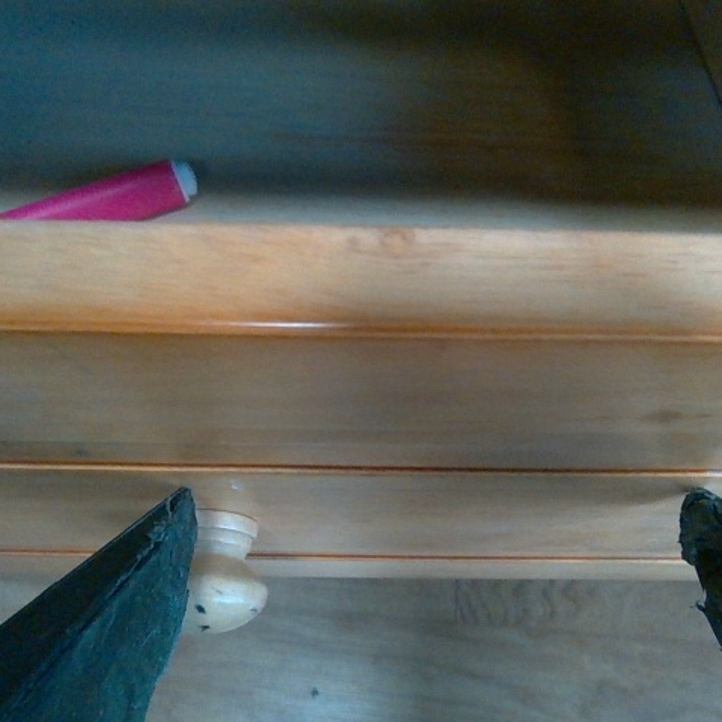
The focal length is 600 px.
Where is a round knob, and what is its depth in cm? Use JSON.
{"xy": [221, 573], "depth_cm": 10.2}
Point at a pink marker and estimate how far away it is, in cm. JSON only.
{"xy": [103, 194], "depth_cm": 19.5}
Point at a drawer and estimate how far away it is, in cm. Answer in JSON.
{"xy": [381, 376], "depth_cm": 6.7}
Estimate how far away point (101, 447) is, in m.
0.087
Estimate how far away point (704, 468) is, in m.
0.093
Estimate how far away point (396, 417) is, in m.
0.073
